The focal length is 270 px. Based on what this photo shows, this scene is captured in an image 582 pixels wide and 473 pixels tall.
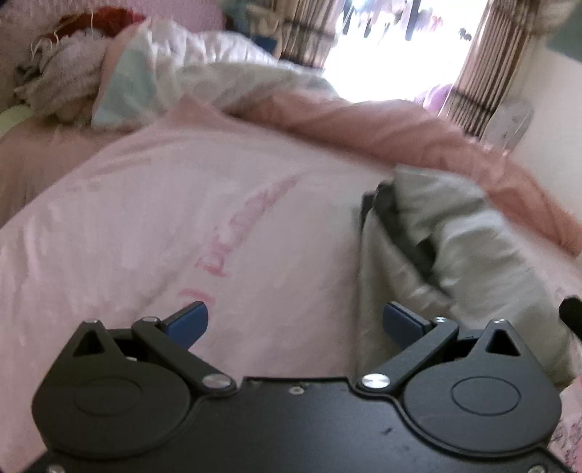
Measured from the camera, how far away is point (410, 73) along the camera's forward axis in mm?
2213

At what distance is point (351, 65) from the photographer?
2288 millimetres

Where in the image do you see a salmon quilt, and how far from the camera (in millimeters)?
(381, 124), 555 millimeters

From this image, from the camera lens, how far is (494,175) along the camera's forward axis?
0.644 meters

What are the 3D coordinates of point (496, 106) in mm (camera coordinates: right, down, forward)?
(1795, -1234, 1790)

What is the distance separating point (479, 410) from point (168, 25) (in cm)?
79.0

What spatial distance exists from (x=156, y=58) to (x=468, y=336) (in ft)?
1.939

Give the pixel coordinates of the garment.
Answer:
(454, 247)

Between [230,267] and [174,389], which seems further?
[230,267]

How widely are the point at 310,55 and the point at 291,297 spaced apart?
6.885ft

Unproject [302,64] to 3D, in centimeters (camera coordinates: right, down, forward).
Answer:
(1.3, -134.7, 176.6)

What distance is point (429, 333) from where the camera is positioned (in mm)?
84

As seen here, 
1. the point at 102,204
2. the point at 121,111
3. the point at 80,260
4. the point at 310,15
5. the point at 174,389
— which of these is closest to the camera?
the point at 174,389

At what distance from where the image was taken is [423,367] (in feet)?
0.225

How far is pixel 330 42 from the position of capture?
1.689m

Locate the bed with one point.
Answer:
[255, 226]

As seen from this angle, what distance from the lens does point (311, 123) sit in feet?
1.797

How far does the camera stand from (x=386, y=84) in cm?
232.5

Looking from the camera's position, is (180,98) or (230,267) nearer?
(230,267)

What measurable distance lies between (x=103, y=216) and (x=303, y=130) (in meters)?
0.451
